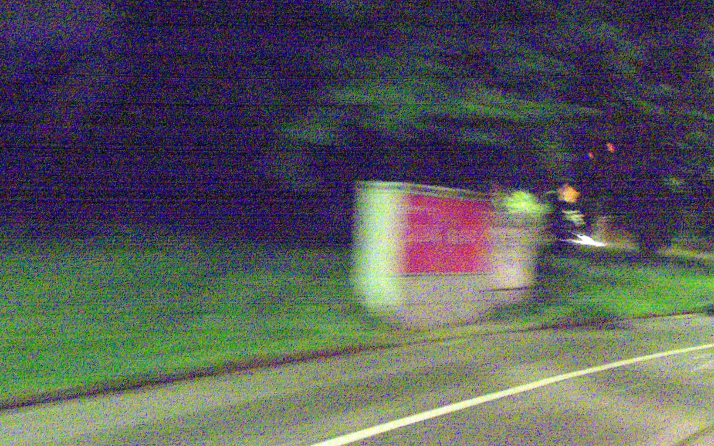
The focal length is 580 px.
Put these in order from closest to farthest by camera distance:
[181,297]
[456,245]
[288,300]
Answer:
[181,297] < [288,300] < [456,245]

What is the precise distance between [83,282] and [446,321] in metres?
4.86

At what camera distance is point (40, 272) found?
597cm

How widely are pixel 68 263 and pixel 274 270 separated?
9.67ft

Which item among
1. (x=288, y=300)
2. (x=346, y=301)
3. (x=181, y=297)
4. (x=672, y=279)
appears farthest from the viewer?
(x=672, y=279)

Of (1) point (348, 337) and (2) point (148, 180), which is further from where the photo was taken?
(2) point (148, 180)

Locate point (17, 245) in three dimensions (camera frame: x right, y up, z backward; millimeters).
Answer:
(-4251, -263, -7100)

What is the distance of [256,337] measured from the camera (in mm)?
6123

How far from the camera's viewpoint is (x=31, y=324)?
5.14m

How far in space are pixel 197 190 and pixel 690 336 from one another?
43.0 feet

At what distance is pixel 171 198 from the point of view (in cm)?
1715

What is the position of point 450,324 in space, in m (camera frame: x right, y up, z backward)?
(1.33, -1.41, -8.37)

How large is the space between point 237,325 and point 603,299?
7536mm

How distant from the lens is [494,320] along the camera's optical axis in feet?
28.9

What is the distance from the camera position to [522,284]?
9.66 meters

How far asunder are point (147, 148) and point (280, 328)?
1330 cm

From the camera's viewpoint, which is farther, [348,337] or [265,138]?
[265,138]

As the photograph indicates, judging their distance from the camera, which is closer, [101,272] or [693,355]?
[101,272]

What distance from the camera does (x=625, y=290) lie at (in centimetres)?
1208

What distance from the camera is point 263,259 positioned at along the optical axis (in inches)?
388

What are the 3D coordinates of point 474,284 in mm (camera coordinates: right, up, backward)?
(1753, -885, -8753)

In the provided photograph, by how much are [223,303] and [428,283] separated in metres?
2.96

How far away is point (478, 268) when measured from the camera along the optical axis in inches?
347
